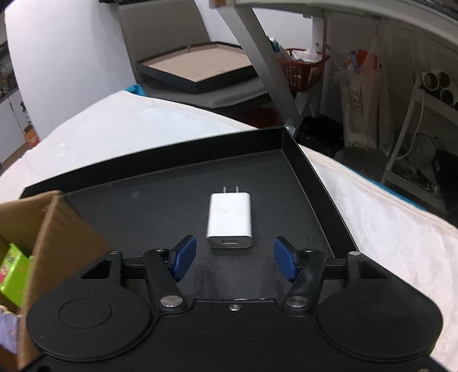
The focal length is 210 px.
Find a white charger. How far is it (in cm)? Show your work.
Location: (229, 212)
Endpoints: (228, 192), (229, 248)
Apparent size = sqrt((229 - 228)^2 + (248 - 192)^2) = 56 px
Real size: about 5.0 cm
Depth = focal length * real size / apparent size = 210 * 5.0 / 56 = 18.8 cm
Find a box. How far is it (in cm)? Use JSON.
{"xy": [59, 234], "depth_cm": 9.0}
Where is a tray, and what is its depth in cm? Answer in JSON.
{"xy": [204, 67], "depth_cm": 61.2}
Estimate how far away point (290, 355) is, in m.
0.036
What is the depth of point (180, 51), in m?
0.690
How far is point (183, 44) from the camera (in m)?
0.718
